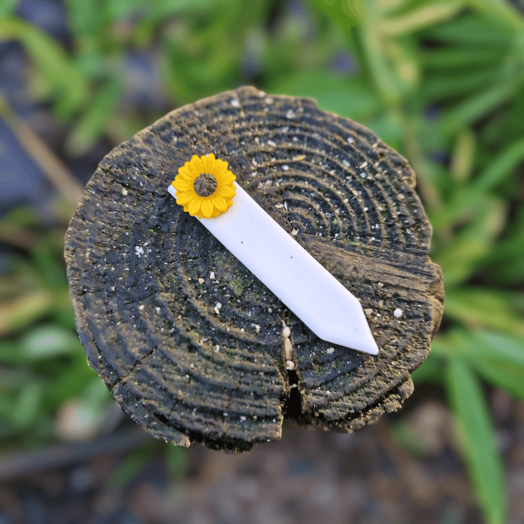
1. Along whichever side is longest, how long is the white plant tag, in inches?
2.4 in.
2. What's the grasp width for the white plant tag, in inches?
0.5 in.
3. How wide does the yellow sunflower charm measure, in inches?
0.6 in.
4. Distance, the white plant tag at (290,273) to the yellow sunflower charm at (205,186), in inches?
1.1 in.
